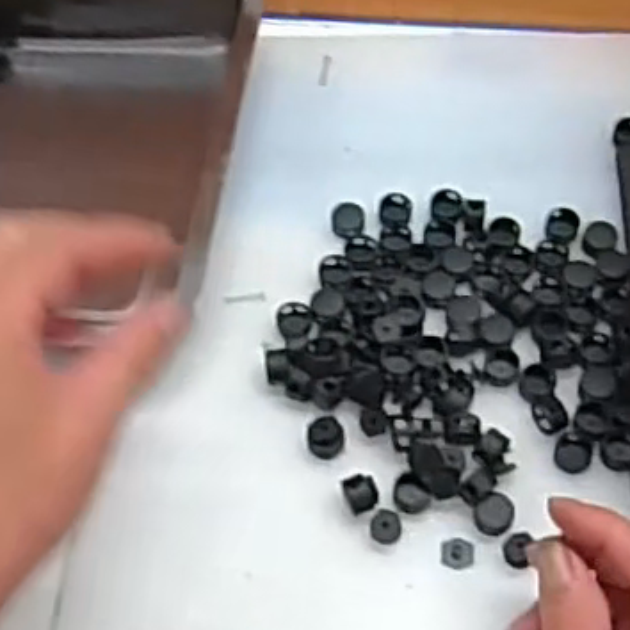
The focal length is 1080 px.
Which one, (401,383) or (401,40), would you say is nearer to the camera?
(401,383)

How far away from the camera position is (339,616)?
17.57 inches

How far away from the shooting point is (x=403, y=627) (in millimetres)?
444

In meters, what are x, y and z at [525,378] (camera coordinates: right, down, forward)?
(0.096, 0.029, 0.491)

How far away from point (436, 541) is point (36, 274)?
0.209 meters

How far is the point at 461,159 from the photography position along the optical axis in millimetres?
561

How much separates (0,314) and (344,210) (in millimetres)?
236

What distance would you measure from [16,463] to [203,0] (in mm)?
369

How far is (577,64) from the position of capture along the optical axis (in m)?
0.583

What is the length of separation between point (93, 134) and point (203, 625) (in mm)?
268

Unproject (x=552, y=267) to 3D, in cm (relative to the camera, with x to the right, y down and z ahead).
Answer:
(11.5, -2.3, 51.9)

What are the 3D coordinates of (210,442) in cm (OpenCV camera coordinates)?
(-4.6, 5.7, 48.2)

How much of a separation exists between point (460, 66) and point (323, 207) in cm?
12.4

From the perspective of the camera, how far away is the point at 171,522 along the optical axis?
46.7cm

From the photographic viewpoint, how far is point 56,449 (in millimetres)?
340

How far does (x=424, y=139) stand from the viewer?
1.871ft

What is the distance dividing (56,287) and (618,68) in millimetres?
356

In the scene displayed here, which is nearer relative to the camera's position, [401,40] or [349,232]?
[349,232]

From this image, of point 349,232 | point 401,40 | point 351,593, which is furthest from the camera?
point 401,40

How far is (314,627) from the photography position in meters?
0.445

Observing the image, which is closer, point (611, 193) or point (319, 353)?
point (319, 353)

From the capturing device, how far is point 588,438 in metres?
0.474

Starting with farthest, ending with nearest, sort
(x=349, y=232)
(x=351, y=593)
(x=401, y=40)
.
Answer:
(x=401, y=40)
(x=349, y=232)
(x=351, y=593)
